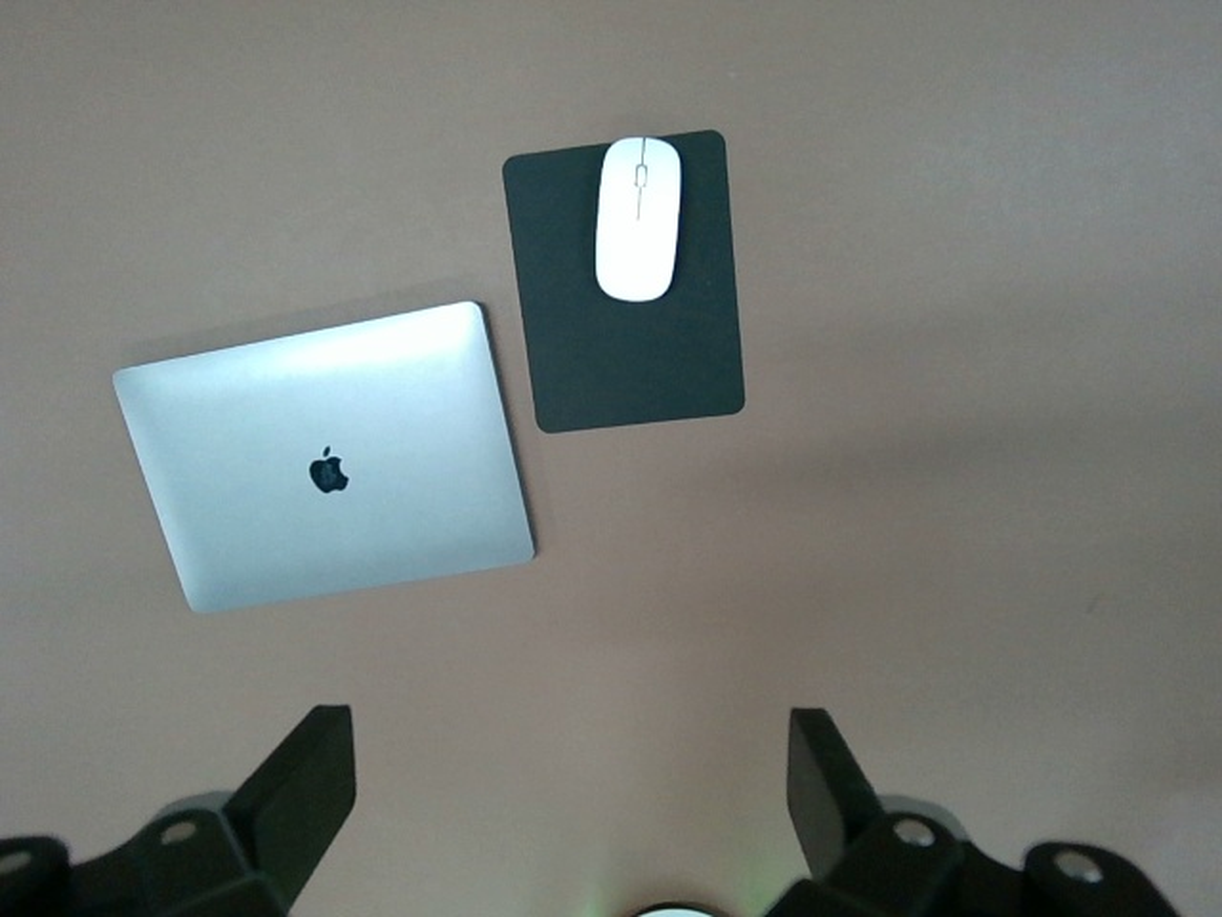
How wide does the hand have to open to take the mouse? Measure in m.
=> about 0.057 m
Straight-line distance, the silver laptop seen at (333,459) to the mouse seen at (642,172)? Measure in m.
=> about 0.325 m
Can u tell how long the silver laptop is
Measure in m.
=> about 0.305 m
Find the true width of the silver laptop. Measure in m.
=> about 0.212 m
